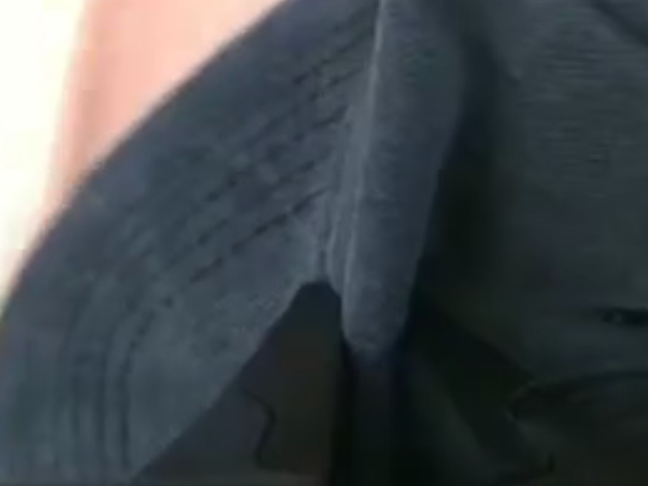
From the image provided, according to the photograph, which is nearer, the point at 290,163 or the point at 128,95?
the point at 290,163

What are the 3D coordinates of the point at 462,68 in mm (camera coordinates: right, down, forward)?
(19, -25, 114)

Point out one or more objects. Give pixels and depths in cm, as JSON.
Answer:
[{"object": "crown", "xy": [360, 317], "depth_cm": 9.9}]

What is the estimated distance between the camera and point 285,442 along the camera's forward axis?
66 millimetres

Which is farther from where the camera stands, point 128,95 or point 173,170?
point 128,95

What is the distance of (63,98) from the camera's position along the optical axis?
0.15m

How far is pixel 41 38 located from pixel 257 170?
0.187 ft

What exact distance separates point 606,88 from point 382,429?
2.42 inches

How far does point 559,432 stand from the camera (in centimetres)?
6.8

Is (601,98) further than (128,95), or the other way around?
(128,95)

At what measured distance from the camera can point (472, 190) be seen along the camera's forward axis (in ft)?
0.40

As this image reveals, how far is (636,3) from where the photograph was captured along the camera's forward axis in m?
0.12

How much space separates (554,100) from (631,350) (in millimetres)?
43

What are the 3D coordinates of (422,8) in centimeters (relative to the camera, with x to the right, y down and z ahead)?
(1.4, -3.2, 11.0)

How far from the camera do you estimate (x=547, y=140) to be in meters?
0.12

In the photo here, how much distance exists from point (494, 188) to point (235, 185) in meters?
0.04

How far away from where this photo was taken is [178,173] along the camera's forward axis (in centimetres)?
13.2

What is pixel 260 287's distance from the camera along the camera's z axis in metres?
0.13
